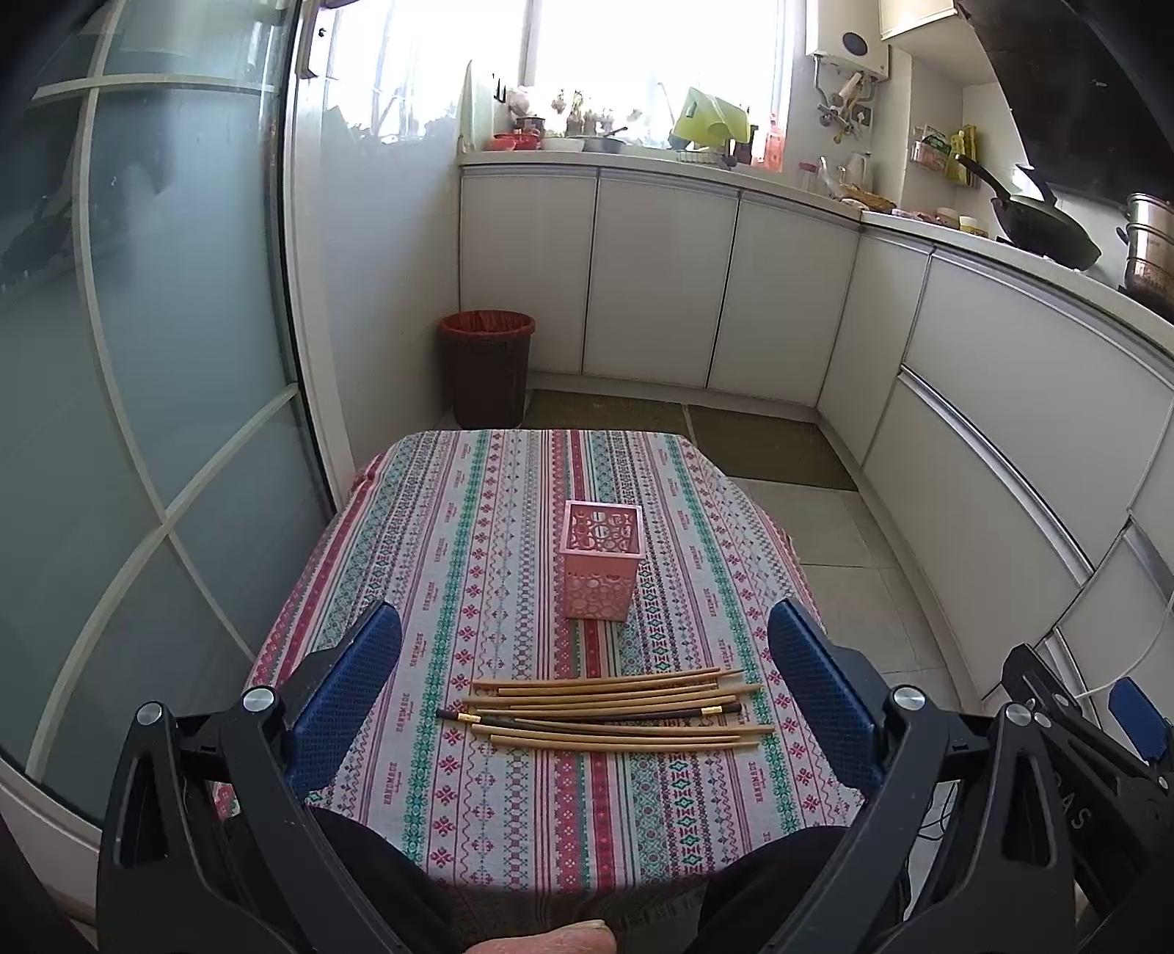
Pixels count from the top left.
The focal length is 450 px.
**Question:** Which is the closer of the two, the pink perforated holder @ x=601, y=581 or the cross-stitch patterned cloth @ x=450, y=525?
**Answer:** pink perforated holder

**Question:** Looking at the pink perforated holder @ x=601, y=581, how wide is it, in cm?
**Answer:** 6.9

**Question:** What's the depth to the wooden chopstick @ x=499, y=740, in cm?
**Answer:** 33.6

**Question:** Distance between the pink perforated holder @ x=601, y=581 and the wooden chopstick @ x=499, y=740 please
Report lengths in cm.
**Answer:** 17.7

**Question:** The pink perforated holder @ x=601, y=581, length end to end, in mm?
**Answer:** 120

